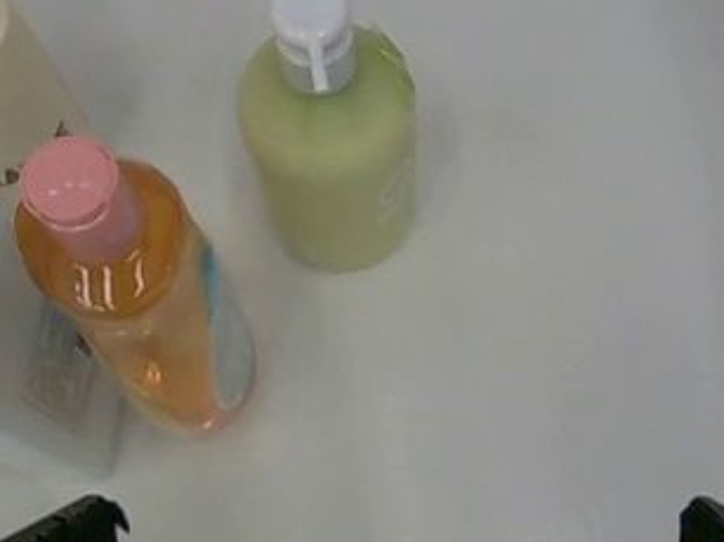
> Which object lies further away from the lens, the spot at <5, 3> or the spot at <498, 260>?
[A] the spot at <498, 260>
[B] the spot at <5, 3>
[A] the spot at <498, 260>
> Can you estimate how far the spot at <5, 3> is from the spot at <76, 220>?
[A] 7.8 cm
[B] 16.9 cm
[B] 16.9 cm
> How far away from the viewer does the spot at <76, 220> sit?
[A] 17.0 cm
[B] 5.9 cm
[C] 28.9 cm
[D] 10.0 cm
[C] 28.9 cm
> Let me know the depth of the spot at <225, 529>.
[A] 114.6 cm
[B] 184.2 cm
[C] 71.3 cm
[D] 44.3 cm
[D] 44.3 cm
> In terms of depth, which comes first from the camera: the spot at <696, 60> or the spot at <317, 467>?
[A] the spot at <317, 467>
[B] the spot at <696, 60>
[A] the spot at <317, 467>
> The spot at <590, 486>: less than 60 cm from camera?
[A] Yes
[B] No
[A] Yes
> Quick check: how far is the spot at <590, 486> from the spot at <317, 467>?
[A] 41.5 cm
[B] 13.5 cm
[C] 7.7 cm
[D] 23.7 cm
[B] 13.5 cm
